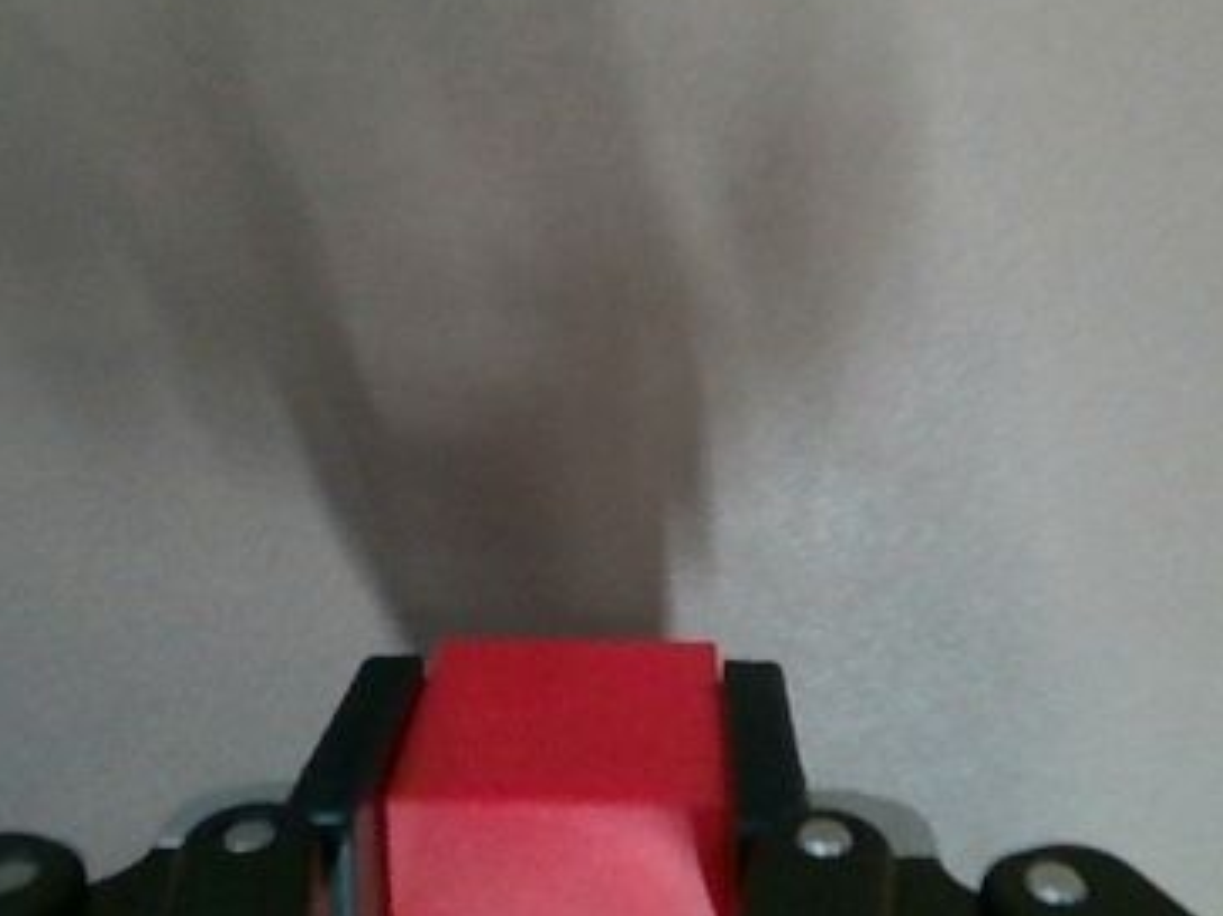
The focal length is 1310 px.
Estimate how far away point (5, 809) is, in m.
0.194
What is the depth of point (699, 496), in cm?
17.9
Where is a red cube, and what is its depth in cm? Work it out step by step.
Location: (560, 840)
Opposite edges: (385, 862), (729, 862)
Span in the image = 729 - 385 = 344 px
True span: about 3.4 cm
Depth = focal length * true span / span in the image = 1310 * 3.4 / 344 = 12.9 cm
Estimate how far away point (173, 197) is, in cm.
16.7
